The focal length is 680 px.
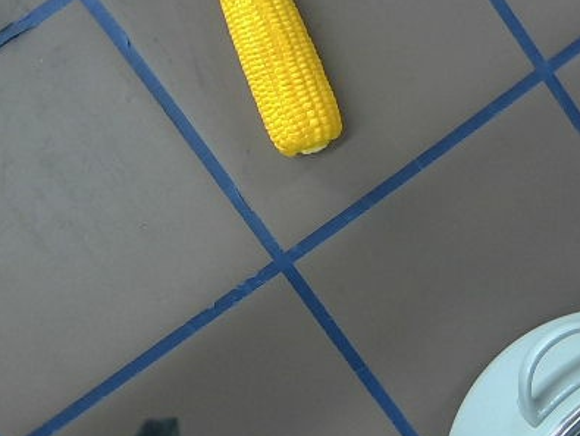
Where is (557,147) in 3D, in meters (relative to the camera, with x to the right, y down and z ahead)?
(0.197, -0.052, 0.488)

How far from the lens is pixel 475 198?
49.0 cm

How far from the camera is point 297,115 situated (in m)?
0.438

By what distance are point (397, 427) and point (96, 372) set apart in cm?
22.0

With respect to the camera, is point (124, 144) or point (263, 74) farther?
point (124, 144)

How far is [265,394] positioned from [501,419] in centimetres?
17.0

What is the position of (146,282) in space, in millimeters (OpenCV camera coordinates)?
(-101, 45, 489)

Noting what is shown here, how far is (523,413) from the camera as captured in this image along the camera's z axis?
1.274 feet

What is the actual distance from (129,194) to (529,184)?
0.288 metres

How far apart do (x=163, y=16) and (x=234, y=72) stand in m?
0.062

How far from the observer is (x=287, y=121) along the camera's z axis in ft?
1.444

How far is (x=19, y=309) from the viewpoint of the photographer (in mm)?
488

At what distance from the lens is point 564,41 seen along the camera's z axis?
481 millimetres

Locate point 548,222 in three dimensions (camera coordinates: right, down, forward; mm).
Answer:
(191, 3, 492)

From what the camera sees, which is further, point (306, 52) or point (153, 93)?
point (153, 93)

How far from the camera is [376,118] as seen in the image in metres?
0.483

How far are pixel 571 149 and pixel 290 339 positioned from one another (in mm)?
250

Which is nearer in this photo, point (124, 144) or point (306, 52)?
point (306, 52)

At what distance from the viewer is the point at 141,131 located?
480 mm

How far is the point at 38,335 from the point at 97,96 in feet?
0.565

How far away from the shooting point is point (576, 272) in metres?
0.496
